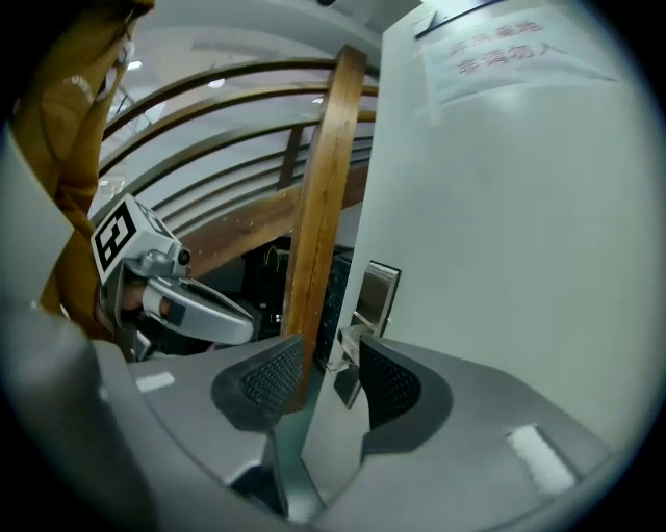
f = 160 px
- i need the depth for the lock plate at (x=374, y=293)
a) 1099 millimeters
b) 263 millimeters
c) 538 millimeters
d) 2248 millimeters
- b
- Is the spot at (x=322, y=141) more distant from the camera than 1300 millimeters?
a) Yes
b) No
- b
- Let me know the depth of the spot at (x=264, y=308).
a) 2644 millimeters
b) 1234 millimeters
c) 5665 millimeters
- b
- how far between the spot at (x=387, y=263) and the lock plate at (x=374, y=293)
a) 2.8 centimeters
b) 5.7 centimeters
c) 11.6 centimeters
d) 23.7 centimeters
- b
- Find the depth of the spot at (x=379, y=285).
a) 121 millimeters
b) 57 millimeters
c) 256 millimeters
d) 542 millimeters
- c
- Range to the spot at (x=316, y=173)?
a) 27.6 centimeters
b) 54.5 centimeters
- b
